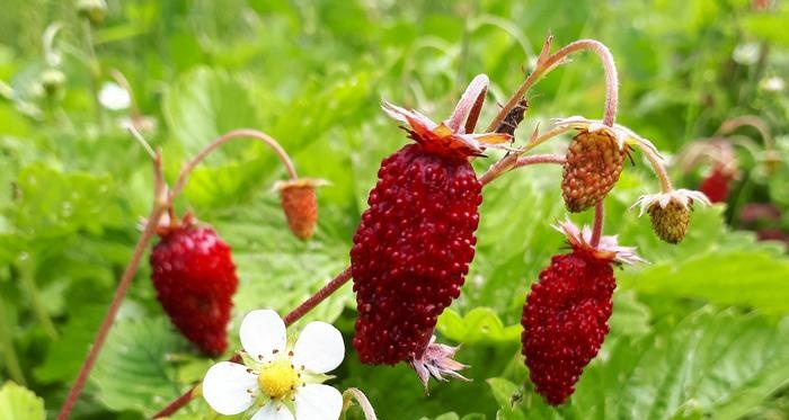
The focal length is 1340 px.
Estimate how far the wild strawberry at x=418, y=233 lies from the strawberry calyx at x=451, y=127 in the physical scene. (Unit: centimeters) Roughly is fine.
1
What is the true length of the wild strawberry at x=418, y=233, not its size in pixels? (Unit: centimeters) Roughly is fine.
3
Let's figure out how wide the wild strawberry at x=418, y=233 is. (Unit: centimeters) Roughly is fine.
1
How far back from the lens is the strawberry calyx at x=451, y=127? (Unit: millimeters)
126
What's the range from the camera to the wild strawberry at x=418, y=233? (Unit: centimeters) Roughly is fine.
12
